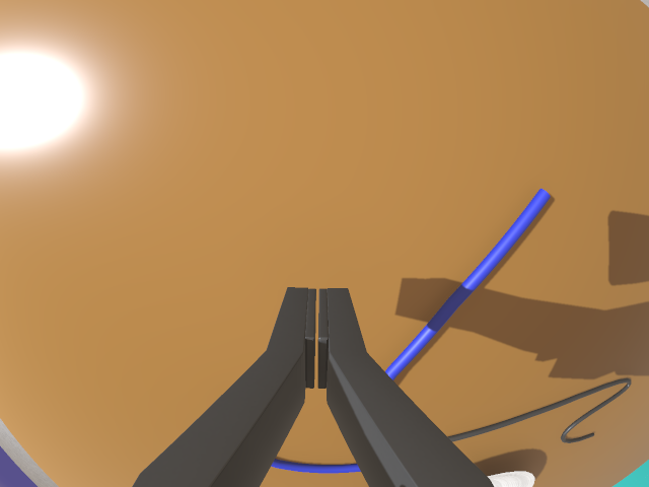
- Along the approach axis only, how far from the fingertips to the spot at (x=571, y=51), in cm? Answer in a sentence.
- Measured along the approach axis, the fingertips are short of the spot at (x=571, y=51) by 3.6 cm.
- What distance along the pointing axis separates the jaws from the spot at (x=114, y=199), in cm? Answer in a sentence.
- The approach-axis offset between the TCP and the spot at (x=114, y=199) is 2.9 cm.
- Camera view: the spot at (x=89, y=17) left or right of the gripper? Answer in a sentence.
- Horizontally, the spot at (x=89, y=17) is offset from the gripper to the left.
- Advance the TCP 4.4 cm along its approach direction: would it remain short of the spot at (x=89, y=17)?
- No.
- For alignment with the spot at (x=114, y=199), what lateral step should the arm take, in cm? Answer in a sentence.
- The off-center distance of the spot at (x=114, y=199) from the gripper centerline is 8.7 cm to the left.
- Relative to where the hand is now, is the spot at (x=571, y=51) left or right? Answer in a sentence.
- Horizontally, the spot at (x=571, y=51) is offset from the gripper to the right.
